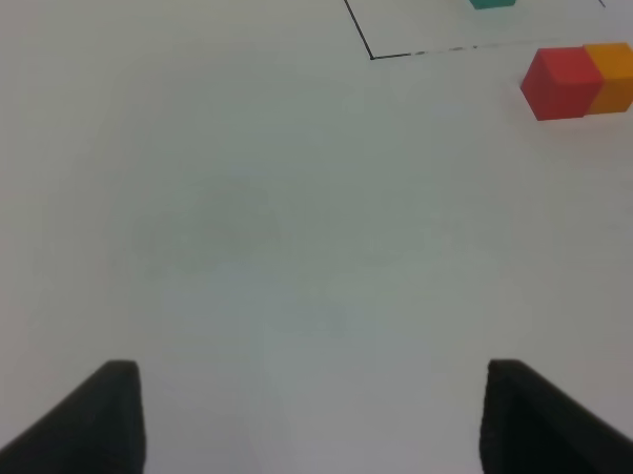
How far forward along the tool axis does the red block at pixel 562,85 sit relative to the gripper's fingertips? Use a full sentence.
Answer: Projected onto the approach axis, the distance from the fingertips to the red block at pixel 562,85 comes to 368 millimeters.
lateral delta fingertips to the red block at pixel 562,85
Use a full sentence.
Answer: The horizontal offset in the image from the tool tip to the red block at pixel 562,85 is 188 millimeters right.
